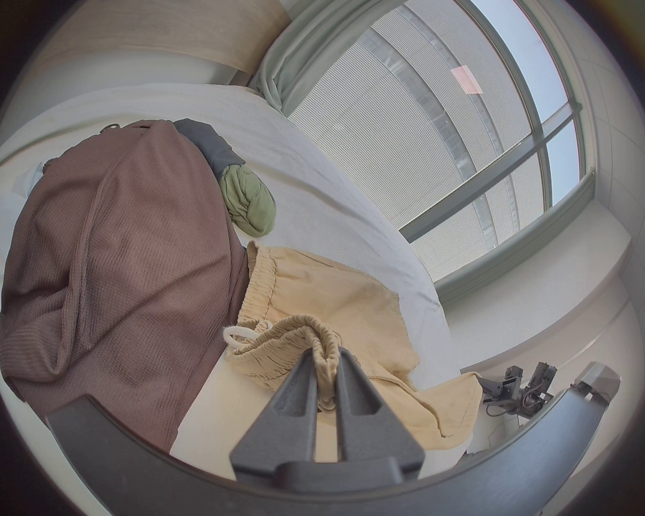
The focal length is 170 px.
Order the surface at (430,329) and the surface at (467,336) by distance to the camera: which is closest?
the surface at (430,329)
What's the distance to the surface at (183,136) from the camera position (mm)?
174 mm
How much distance lies between the surface at (331,198) and the surface at (430,329), point to point (mm)?
687 mm
From where this photo was taken, how far away is the surface at (452,243) (mm)?
1375 mm
Guess how far the surface at (199,308) is from the lens. (Unit: mm)
143 mm
Estimate how far from the lens the surface at (331,198) is. (Unit: mm)
558 mm
How far is the surface at (451,281) from where the picture was taken (mm)?
1494 mm
Checking: how far is the surface at (199,308) from the surface at (452,243) (mm)?
1811 mm
